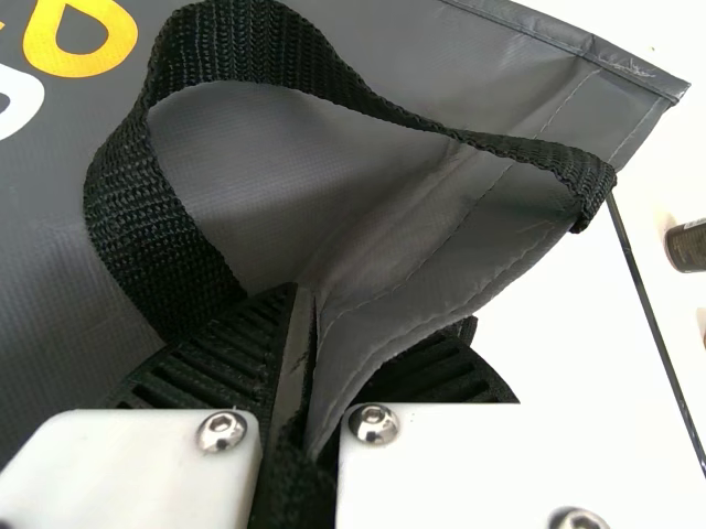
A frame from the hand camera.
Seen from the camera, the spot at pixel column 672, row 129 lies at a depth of 0.603 m.
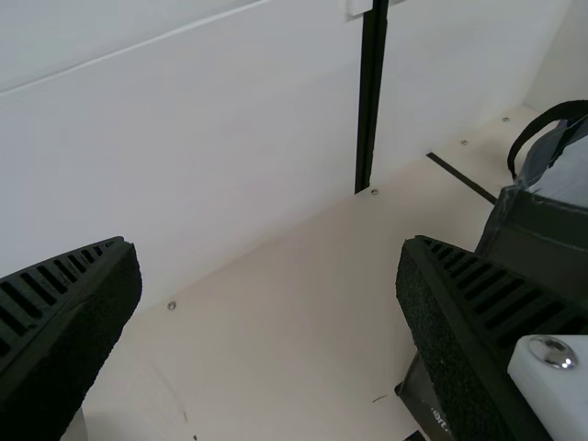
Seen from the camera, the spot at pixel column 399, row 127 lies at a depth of 0.672 m.
